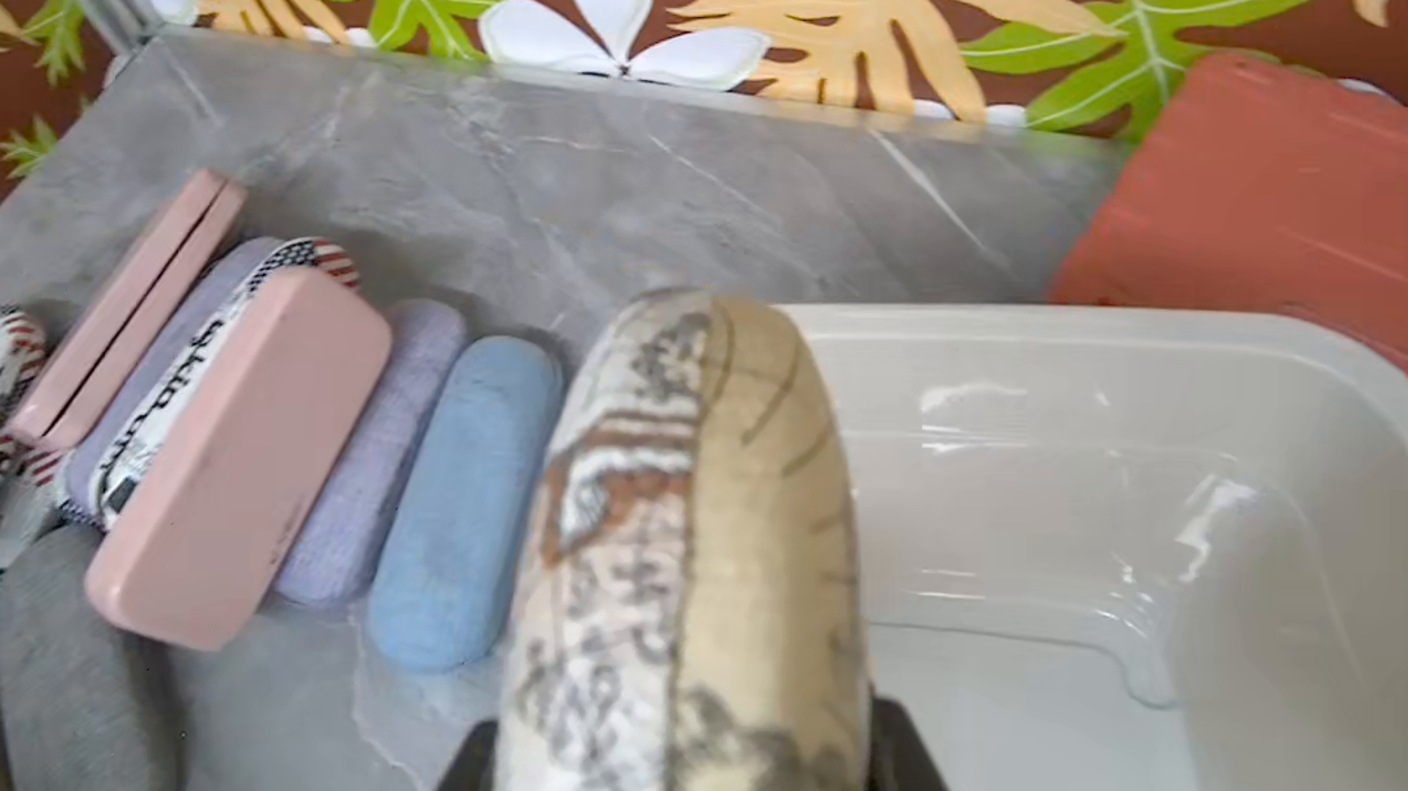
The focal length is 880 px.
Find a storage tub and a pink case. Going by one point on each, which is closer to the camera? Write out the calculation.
Storage tub: pixel (1161, 456), depth: about 29.1 cm
Pink case: pixel (191, 554), depth: about 38.6 cm
Compare the depths: 29.1 < 38.6
Closer to the camera: storage tub
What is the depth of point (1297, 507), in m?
0.269
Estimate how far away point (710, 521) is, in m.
0.071
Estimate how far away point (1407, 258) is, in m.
0.390
